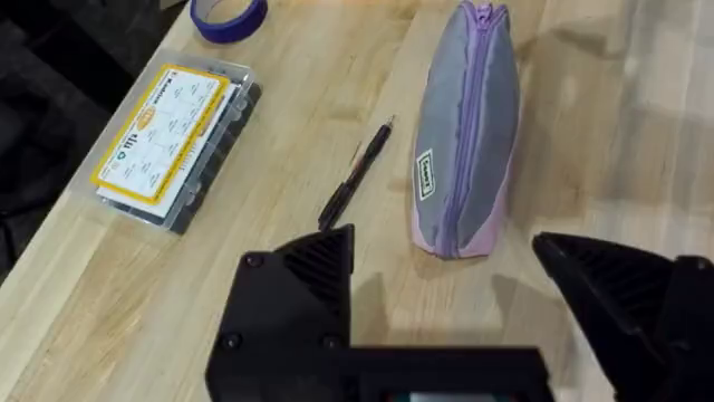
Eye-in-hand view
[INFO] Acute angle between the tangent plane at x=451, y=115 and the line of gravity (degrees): 53
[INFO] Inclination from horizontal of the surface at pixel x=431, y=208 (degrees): 64
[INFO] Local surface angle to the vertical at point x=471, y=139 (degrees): 83
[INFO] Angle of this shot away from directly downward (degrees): 24
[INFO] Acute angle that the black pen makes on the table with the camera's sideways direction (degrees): 59
